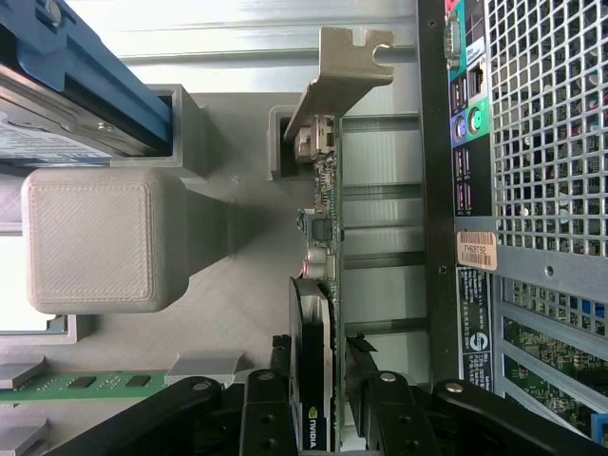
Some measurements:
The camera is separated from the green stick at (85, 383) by 19.6 cm.
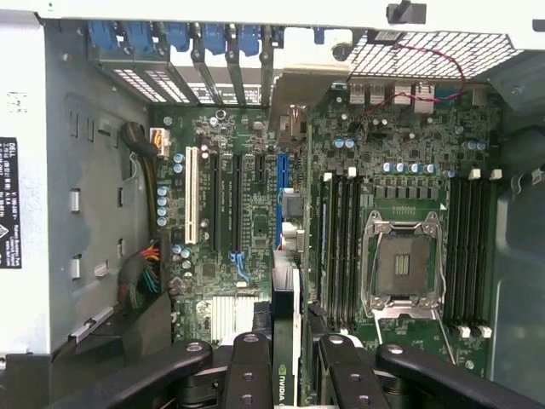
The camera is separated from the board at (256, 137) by 30.8 cm.
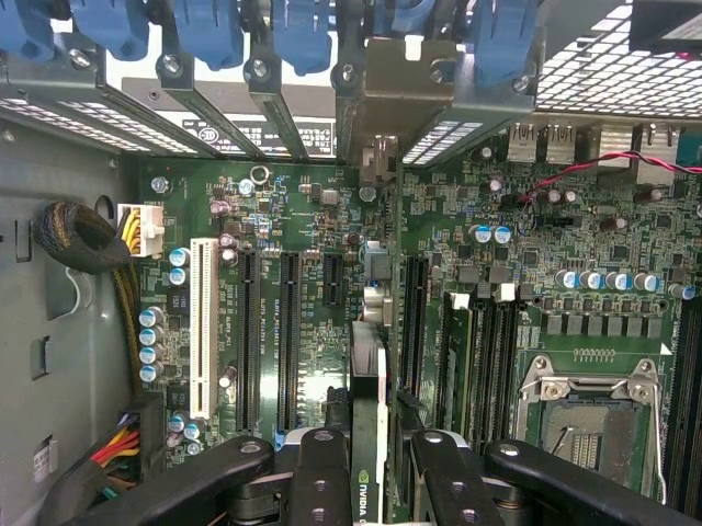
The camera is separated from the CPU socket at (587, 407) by 22.2 cm.
